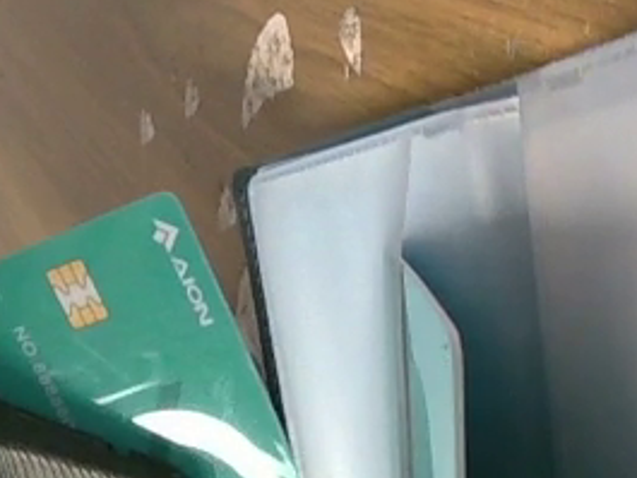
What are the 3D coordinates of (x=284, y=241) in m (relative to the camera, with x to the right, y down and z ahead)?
(-0.005, 0.001, 0.143)

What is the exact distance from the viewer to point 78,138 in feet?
0.99

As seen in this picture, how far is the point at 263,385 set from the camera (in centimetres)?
15.6

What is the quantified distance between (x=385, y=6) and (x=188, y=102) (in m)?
0.08

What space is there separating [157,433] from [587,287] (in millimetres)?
105

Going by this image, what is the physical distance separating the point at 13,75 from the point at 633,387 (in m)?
0.34

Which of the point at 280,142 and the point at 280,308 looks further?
the point at 280,142

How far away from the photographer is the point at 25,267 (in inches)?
6.62

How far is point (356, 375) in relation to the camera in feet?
0.42

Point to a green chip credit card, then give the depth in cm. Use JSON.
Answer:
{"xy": [138, 371], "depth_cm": 16.5}

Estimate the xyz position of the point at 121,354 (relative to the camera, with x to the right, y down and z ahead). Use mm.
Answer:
(-33, 20, 165)

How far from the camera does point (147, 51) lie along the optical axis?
23.3cm

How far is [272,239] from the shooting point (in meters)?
0.15

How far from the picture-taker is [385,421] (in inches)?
4.84

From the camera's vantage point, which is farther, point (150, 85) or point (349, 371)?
point (150, 85)

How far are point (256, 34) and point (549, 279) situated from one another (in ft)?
0.34

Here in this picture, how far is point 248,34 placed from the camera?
0.588 feet

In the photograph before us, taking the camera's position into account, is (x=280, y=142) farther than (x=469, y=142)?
Yes
